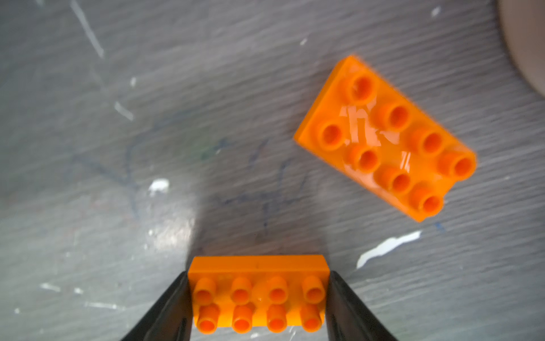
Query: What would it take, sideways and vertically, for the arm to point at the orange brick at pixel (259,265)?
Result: Left 0.3 cm / up 1.5 cm.
